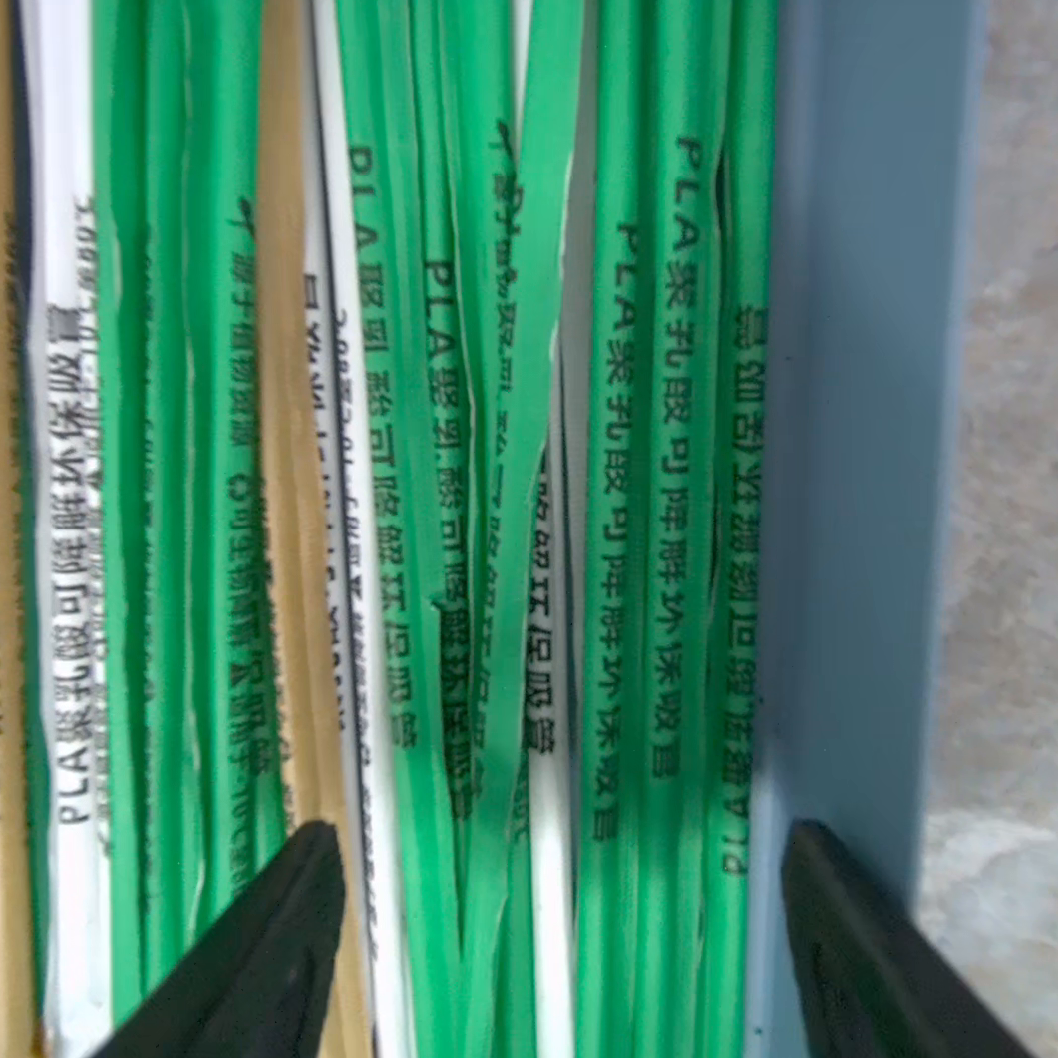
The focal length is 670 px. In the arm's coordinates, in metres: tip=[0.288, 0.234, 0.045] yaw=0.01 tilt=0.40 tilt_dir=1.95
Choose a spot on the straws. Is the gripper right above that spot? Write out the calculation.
Straws: at (449, 397)
Going straight down, the gripper lands at: (608, 793)
Error right in the image ~ -0.025 m
Error up in the image ~ 0.061 m
Image right, in the arm's axes = (cos(yaw), sin(yaw)) = (cos(0.01), sin(0.01)) = (1.000, 0.010)
Image up, in the arm's axes = (-sin(yaw), cos(yaw)) = (-0.010, 1.000)
Move = error right * image right + error up * image up = -0.025 * (1.000, 0.010) + 0.061 * (-0.010, 1.000) = (-0.026, 0.061) m
Goal = tip + move = (0.288, 0.234) + (-0.026, 0.061) = (0.262, 0.295) m
Distance to move = sqrt((-0.026)**2 + 0.061**2) = 0.066 m
Lined up (within 0.02 m)? 0.066 >= 0.02, so no
